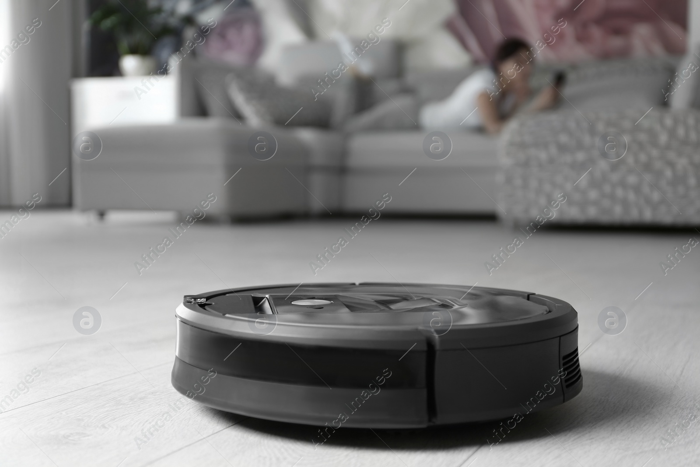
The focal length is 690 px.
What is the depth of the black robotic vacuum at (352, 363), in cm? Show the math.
Opposite edges: (174, 358), (580, 358)
Actual size ≈ 28.8 cm
Apparent size = 580 − 174 = 406 px
Distance from the camera = focal length × actual size / apparent size = 690 × 28.8 / 406 = 48.9 cm
